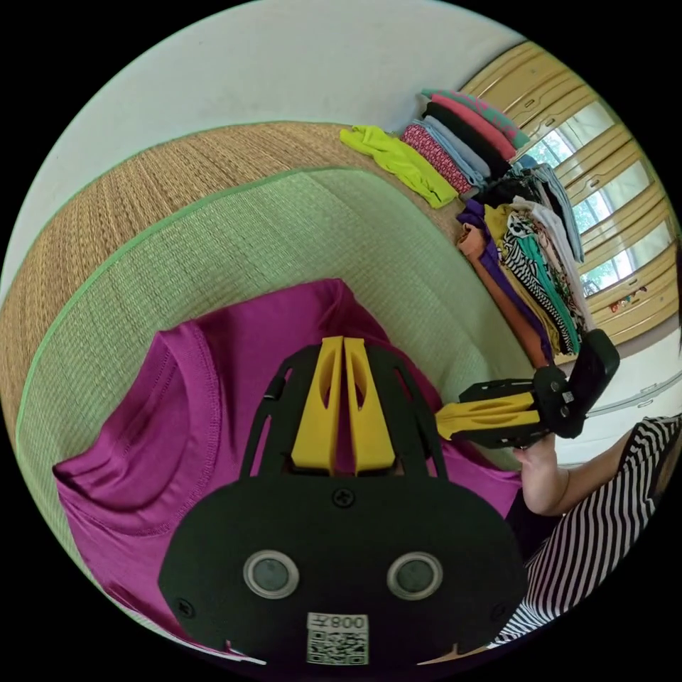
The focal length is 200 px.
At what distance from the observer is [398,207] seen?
1.214ft

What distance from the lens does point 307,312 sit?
20.5 cm

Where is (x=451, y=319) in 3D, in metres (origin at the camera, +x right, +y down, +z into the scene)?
(0.187, -0.047, 0.316)

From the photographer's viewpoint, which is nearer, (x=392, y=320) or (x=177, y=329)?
(x=177, y=329)

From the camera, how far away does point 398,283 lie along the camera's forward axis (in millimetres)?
286

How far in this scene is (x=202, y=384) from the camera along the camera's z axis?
14.0 centimetres

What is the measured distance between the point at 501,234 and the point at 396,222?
13.67 inches

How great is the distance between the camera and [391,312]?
0.263m

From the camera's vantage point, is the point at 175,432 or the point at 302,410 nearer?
the point at 302,410

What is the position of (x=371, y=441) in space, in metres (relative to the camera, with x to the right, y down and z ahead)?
(0.010, 0.035, 0.068)

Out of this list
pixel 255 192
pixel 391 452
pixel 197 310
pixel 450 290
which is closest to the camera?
pixel 391 452

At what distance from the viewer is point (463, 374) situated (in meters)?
0.289

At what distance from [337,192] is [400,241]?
5.79 inches

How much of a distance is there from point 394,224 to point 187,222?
0.346 m

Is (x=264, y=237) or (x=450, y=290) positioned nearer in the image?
(x=264, y=237)

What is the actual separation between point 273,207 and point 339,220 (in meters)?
0.101

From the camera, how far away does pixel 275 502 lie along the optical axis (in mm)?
44

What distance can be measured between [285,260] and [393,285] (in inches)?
6.05

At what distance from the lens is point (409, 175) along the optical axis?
17.40 inches

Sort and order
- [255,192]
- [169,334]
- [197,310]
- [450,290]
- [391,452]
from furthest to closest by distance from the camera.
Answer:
[450,290], [255,192], [197,310], [169,334], [391,452]

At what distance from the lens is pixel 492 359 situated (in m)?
0.347

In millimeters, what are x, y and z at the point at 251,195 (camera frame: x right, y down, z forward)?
(-136, -223, 225)

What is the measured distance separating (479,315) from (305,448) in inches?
17.49
